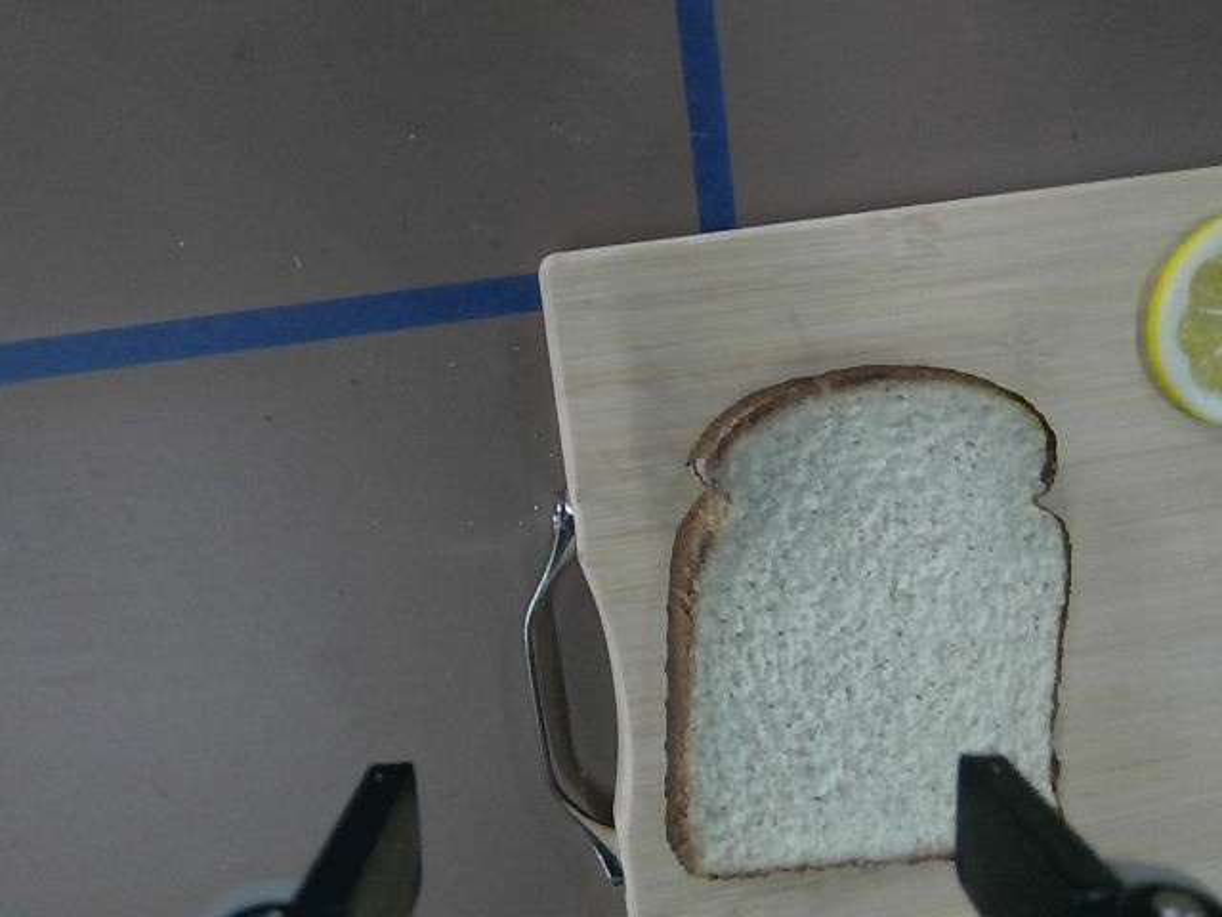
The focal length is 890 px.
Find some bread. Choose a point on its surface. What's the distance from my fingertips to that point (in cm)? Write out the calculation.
Where the fingertips would meet: at (680, 778), depth: about 16.0 cm
Bread: at (871, 562), depth: about 22.8 cm
Forward = object depth - fingertip depth = 22.8 - 16.0 = 6.8 cm
Right of the fingertips: about 5.4 cm
Down from the fingertips: about -3.1 cm
Total distance = sqrt(forward^2 + right^2 + down^2) = sqrt(6.8^2 + 5.4^2 + (-3.1)^2) = 9.2 cm
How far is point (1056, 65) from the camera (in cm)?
23.5
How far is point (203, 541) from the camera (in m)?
0.235
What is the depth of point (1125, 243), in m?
0.233
